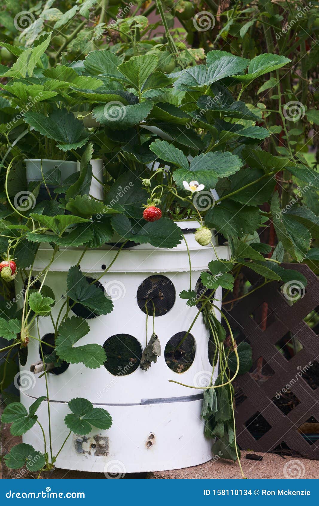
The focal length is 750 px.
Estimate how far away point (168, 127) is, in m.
1.081
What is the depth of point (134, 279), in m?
1.087
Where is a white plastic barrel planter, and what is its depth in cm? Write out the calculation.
Pixel: (122, 381)
Opposite edges: (120, 472), (144, 246)
Apparent size = sqrt((144 - 120)^2 + (472 - 246)^2) = 227 px
True size ≈ 33.0 cm
Distance from the camera = focal length * true size / apparent size = 750 * 33.0 / 227 = 109.0 cm
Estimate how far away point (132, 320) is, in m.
1.090
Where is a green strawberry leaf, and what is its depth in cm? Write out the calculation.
Pixel: (80, 351)
Opposite edges: (60, 324), (97, 367)
Apparent size = sqrt((97 - 60)^2 + (367 - 324)^2) = 57 px
True size ≈ 7.8 cm
Distance from the camera = focal length * true size / apparent size = 750 * 7.8 / 57 = 102.6 cm
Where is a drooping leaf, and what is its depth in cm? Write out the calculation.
Pixel: (149, 231)
Opposite edges: (111, 225), (182, 237)
Apparent size = sqrt((182 - 111)^2 + (237 - 225)^2) = 72 px
True size ≈ 9.8 cm
Distance from the camera = focal length * true size / apparent size = 750 * 9.8 / 72 = 102.1 cm
